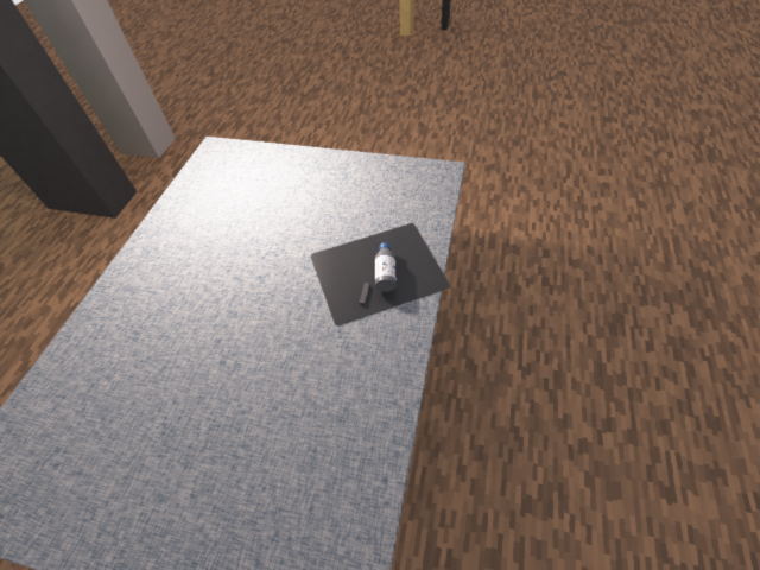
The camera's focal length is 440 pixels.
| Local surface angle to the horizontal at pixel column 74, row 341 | 0° |
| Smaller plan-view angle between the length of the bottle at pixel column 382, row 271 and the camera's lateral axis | 90° |
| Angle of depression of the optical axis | 53° |
